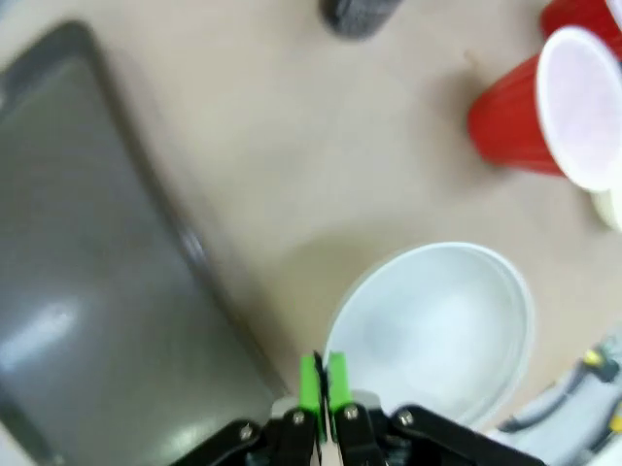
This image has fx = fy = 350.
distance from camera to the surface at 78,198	21.4 centimeters
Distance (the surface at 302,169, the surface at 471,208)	13.9 centimeters
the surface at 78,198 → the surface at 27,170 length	5.5 centimeters
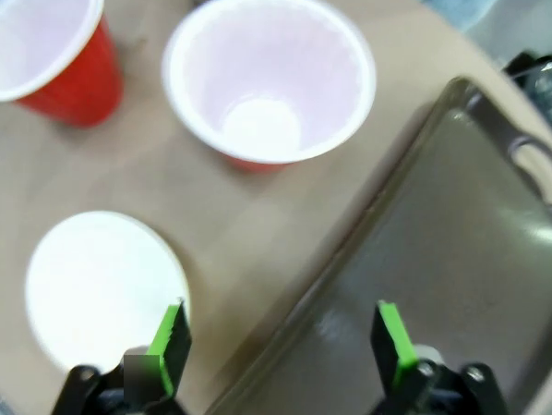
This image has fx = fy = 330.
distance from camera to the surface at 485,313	24.8 centimeters
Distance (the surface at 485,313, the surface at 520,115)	21.2 centimeters
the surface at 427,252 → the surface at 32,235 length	32.3 centimeters
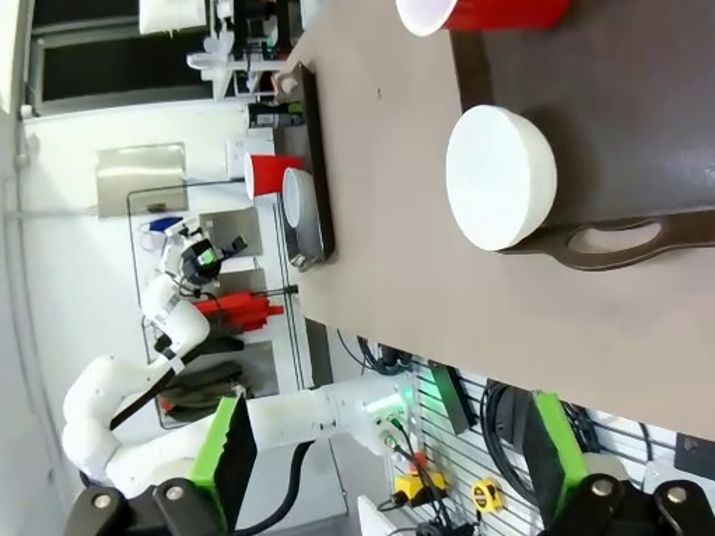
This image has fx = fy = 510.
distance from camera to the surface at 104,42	370.7 centimeters
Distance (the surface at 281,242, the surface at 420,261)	374.9 centimeters
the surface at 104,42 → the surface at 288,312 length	289.2 centimeters
